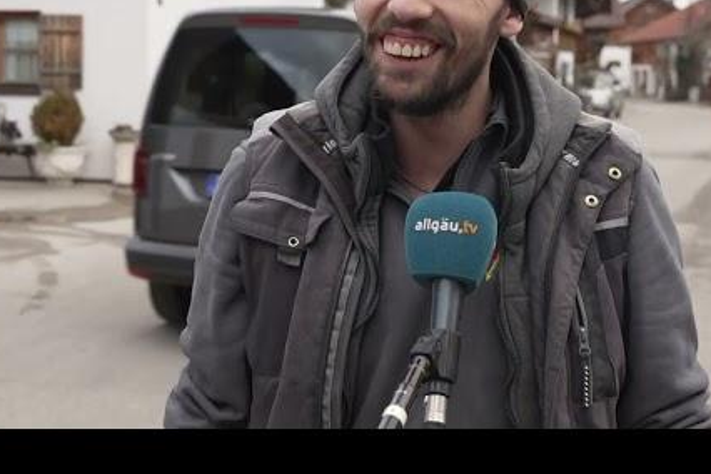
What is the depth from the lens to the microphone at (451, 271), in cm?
163.9
